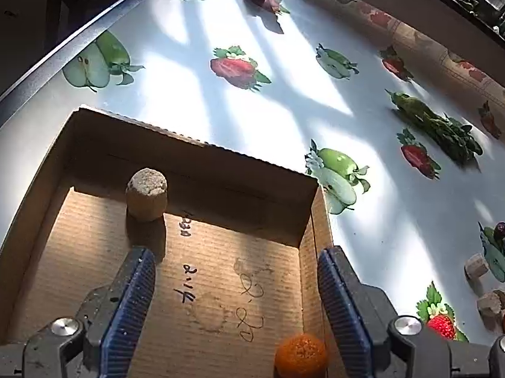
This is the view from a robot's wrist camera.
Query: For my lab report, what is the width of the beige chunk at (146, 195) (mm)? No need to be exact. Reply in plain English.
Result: I'd say 27 mm.
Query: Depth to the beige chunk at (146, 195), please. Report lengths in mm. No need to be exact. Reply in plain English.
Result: Maybe 234 mm.
